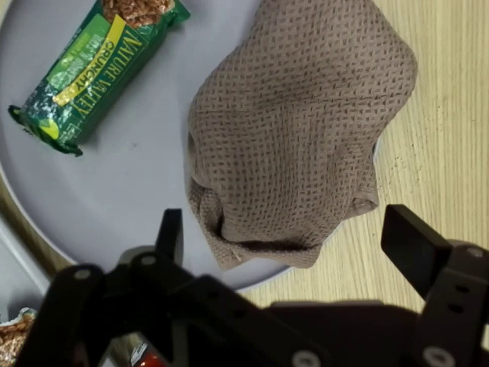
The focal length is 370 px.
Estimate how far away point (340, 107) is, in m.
0.212
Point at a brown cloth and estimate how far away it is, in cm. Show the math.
Pixel: (301, 97)
Endpoints: (189, 134), (380, 134)
Apparent size = 380 - 189 = 191 px
Real size ≈ 11.0 cm
Depth = focal length * real size / apparent size = 370 * 11.0 / 191 = 21.3 cm
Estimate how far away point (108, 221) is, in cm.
27.5
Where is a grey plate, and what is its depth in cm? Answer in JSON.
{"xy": [93, 199], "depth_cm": 27.2}
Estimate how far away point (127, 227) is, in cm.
27.6
